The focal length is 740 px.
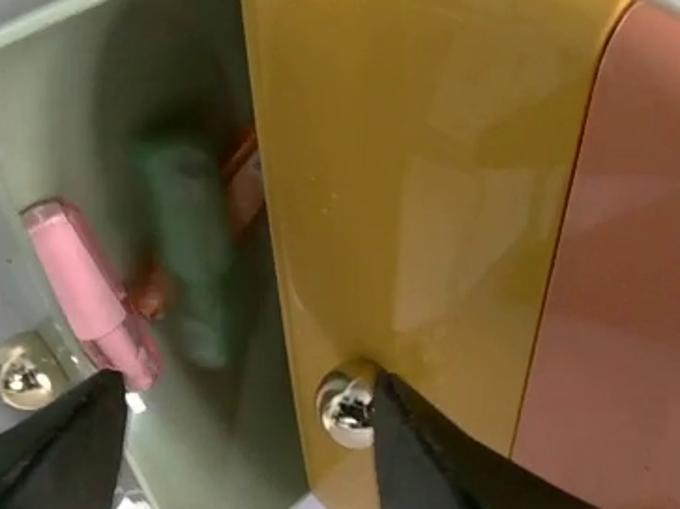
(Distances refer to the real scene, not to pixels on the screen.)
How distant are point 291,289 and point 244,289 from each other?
0.07m

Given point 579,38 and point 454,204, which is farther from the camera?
point 454,204

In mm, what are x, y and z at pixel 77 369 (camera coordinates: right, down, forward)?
(-75, 33, 203)

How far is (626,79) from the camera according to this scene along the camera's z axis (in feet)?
0.34

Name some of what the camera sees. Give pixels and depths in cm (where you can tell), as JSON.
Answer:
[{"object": "pale green drawer", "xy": [53, 124]}, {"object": "small silver knob", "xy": [345, 403], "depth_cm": 18.4}]

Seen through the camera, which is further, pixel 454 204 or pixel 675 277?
pixel 454 204

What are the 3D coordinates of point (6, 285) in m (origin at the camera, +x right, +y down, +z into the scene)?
(-0.120, 0.011, 0.254)

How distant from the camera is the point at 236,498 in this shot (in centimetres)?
27.8

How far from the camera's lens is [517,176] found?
126 millimetres

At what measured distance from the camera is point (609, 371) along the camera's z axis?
0.13 meters

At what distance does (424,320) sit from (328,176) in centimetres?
3.8

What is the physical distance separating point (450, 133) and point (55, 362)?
0.14 metres

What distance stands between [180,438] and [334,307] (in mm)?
123

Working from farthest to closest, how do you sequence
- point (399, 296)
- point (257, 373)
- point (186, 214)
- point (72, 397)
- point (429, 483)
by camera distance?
point (257, 373) → point (186, 214) → point (399, 296) → point (72, 397) → point (429, 483)

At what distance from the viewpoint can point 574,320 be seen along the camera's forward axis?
0.13m

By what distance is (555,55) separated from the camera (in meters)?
0.11

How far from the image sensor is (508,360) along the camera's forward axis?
5.85 inches

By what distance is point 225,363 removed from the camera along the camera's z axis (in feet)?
0.96
